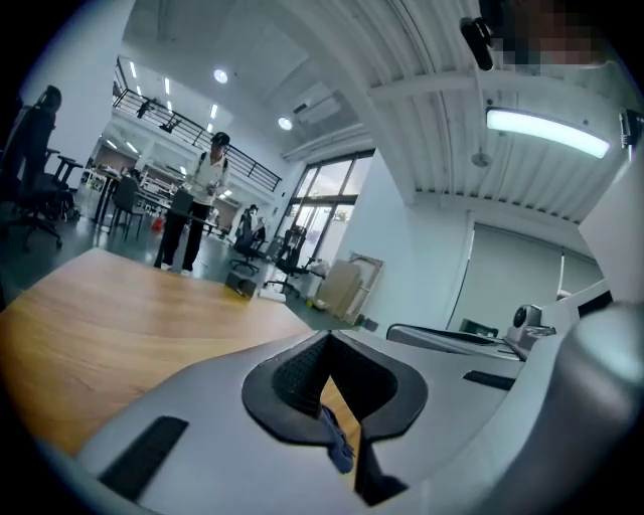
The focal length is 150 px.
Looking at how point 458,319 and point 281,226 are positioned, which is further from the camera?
point 281,226

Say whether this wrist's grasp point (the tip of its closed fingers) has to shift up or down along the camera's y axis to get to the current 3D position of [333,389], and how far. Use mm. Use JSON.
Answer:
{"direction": "down", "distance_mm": 316}

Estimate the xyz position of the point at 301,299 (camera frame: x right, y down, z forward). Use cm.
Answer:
(-43.7, 78.7, 266.7)

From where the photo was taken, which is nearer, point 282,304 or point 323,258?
point 282,304

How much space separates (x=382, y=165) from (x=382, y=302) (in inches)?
120.05

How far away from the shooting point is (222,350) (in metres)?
0.319

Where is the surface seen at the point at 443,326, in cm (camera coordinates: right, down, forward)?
(165.8, 100.0, 172.0)

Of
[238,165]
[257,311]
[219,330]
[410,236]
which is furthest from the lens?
[238,165]

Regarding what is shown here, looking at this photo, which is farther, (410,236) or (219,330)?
(410,236)

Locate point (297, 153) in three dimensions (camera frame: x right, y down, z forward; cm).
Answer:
(-114.5, -415.9, 544.3)

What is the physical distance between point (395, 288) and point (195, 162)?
10.336ft

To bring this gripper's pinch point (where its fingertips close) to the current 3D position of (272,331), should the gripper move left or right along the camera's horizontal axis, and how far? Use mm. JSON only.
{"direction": "left", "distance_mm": 211}

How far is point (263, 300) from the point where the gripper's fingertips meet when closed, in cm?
77.7

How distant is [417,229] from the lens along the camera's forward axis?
92.84 inches

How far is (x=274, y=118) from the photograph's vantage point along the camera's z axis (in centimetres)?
440.5

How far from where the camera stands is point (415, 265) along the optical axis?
222.9 centimetres

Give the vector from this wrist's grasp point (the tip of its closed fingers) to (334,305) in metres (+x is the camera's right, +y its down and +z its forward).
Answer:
(0.146, 0.797, 2.421)

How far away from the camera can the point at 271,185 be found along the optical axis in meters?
5.804

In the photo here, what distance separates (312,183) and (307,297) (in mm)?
4213

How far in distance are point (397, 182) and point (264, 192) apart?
16.744 feet

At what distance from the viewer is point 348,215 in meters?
3.799

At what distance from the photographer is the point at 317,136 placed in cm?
488.3

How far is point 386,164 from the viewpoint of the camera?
1.847 metres

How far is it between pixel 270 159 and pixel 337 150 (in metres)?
2.872

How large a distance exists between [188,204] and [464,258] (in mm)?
3305

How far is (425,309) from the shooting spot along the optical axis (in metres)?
1.950

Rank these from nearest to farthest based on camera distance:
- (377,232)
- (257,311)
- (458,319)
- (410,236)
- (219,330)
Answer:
1. (219,330)
2. (257,311)
3. (458,319)
4. (410,236)
5. (377,232)
